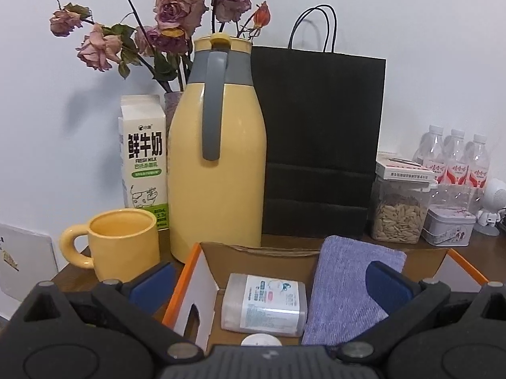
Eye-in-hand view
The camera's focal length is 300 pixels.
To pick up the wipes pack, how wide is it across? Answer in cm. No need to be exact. 8
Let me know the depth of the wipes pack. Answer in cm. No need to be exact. 27
